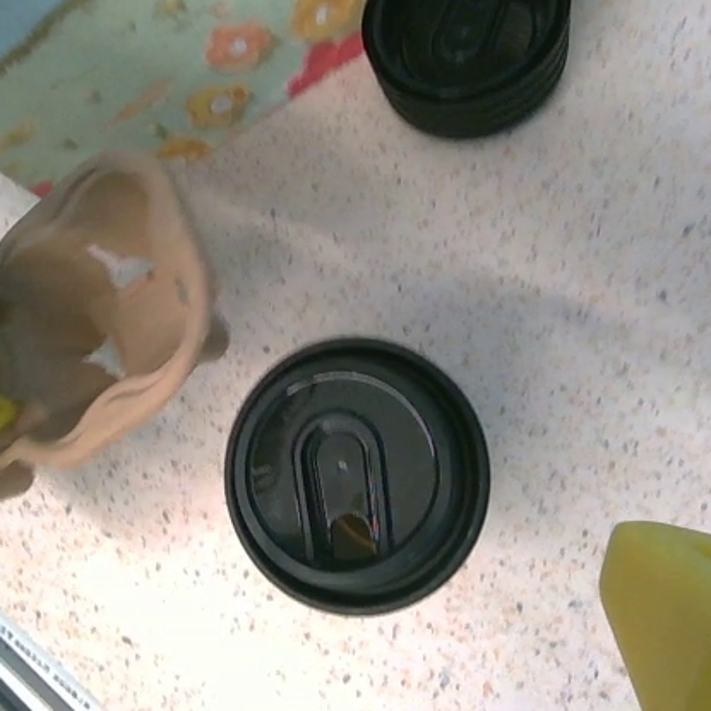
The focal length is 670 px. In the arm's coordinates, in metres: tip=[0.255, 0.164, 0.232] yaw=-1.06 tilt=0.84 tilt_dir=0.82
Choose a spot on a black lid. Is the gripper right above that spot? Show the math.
Black lid: at (357, 477)
Where the gripper would land: (413, 544)
Offset right in the picture ≈ -0.016 m
Offset up in the picture ≈ 0.020 m
Picture right, in the arm's axes = (cos(yaw), sin(yaw)) = (cos(-1.06), sin(-1.06)) = (0.489, -0.872)
Picture up, in the arm's axes = (-sin(yaw), cos(yaw)) = (0.872, 0.489)
Move = offset right × picture right + offset up × picture up = -0.016 × (0.489, -0.872) + 0.020 × (0.872, 0.489) = (0.010, 0.024) m
Target = tip + move = (0.255, 0.164) + (0.010, 0.024) = (0.265, 0.188) m
Distance to move = √(0.010² + 0.024²) = 0.026 m
Lined up (within 0.02 m)? 0.026 ≥ 0.02, so no
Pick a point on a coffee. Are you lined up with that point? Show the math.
Coffee: at (93, 319)
Where the gripper would land: (413, 544)
Offset right in the picture ≈ -0.131 m
Offset up in the picture ≈ 0.091 m
Picture right, in the arm's axes = (cos(yaw), sin(yaw)) = (cos(-1.06), sin(-1.06)) = (0.489, -0.872)
Picture up, in the arm's axes = (-sin(yaw), cos(yaw)) = (0.872, 0.489)
Move = offset right × picture right + offset up × picture up = -0.131 × (0.489, -0.872) + 0.091 × (0.872, 0.489) = (0.015, 0.159) m
Target = tip + move = (0.255, 0.164) + (0.015, 0.159) = (0.270, 0.323) m
Distance to move = √(0.015² + 0.159²) = 0.160 m
Lined up (within 0.02 m)? 0.160 ≥ 0.02, so no
